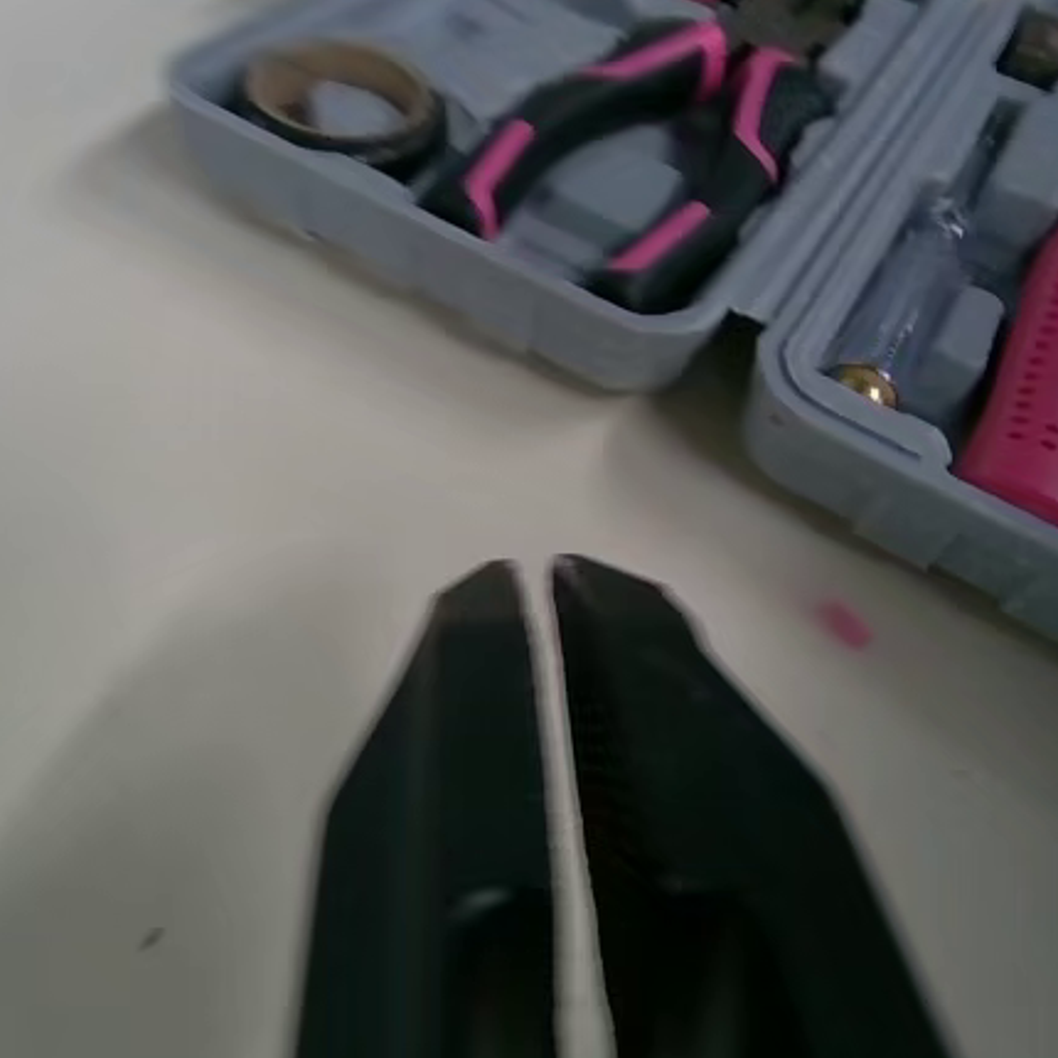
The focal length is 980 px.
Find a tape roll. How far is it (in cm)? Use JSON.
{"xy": [284, 77], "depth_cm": 19.5}
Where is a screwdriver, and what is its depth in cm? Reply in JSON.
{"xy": [1039, 446], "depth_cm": 15.6}
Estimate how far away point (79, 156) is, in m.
0.192
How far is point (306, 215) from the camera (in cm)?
18.3
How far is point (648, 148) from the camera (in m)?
0.205
